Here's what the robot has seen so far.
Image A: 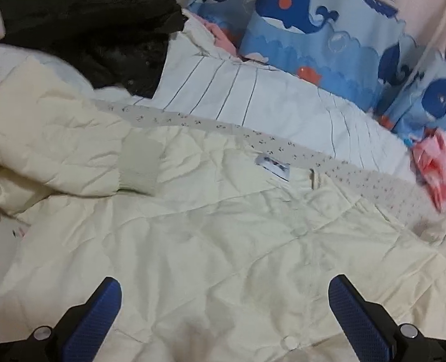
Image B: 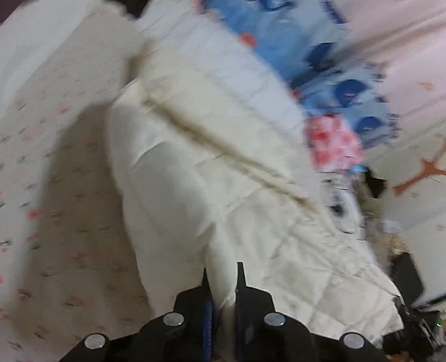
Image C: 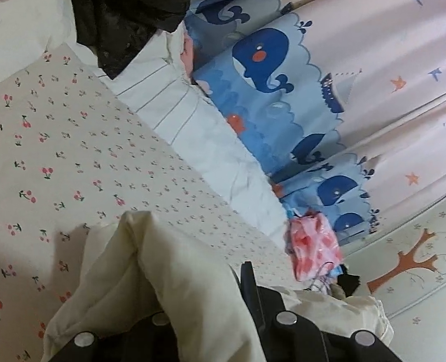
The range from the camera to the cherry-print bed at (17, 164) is 0.185 m.
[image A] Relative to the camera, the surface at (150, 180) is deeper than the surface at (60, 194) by 0.058 m.
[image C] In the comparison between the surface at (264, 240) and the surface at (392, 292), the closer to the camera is the surface at (264, 240).
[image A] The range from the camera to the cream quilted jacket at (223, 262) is 0.237 m.
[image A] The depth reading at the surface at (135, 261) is 0.210 m.
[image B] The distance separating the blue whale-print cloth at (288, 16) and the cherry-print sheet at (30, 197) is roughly 1.187 m.
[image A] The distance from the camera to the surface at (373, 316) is 0.070 m.
